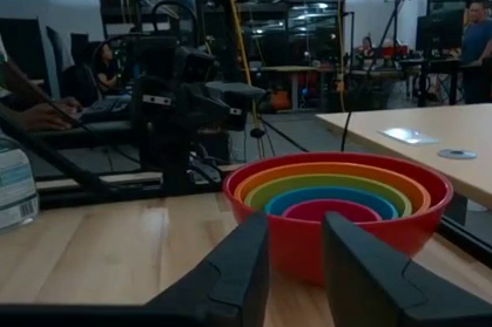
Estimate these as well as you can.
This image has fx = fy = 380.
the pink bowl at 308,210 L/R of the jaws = right
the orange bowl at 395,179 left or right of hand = right
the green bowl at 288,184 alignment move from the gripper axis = right: 0.034m and down: 0.156m
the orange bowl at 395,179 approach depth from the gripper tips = 0.346m
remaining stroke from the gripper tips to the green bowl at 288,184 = 0.386m
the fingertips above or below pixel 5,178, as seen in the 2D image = below
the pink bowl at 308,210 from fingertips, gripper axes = right: 0.056m, down: 0.173m and forward: 0.343m
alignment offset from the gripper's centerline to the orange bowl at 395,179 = right: 0.164m and down: 0.132m
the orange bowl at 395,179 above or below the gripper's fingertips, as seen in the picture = above
